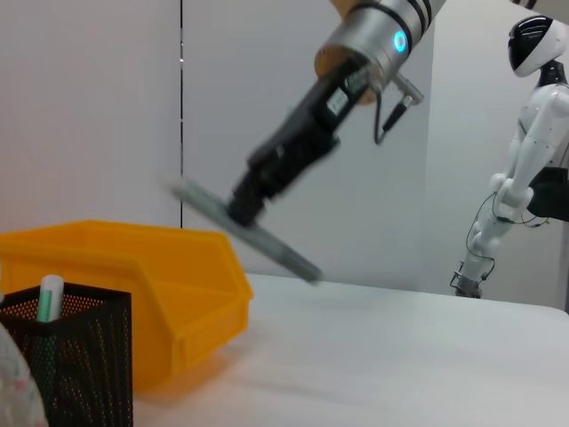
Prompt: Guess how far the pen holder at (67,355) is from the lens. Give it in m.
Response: It's about 0.319 metres away.

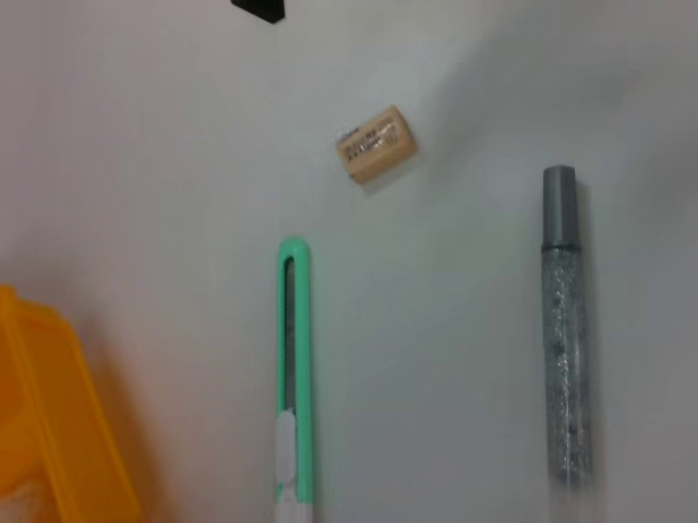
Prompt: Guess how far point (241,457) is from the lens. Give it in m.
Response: It's about 0.296 metres away.

